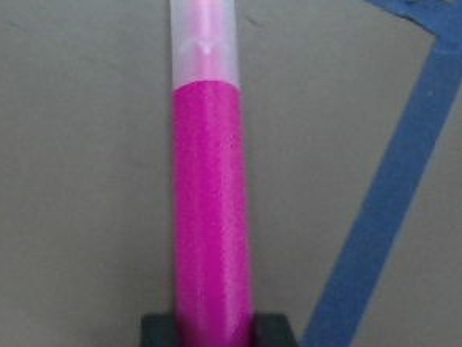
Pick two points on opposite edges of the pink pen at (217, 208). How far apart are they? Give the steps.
True span: about 1.5 cm
Edges: (176, 210), (246, 207)
Span in pixels = sqrt((246 - 176)^2 + (210 - 207)^2) = 70 px
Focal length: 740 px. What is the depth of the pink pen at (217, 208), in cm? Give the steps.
Depth = focal length * true span / span in pixels = 740 * 1.5 / 70 = 15.9 cm
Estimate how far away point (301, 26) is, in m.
0.182
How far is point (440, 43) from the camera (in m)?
0.182
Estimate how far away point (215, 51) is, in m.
0.170
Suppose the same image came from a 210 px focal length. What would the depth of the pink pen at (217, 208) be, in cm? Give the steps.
Depth = focal length * true span / span in pixels = 210 * 1.5 / 70 = 4.5 cm
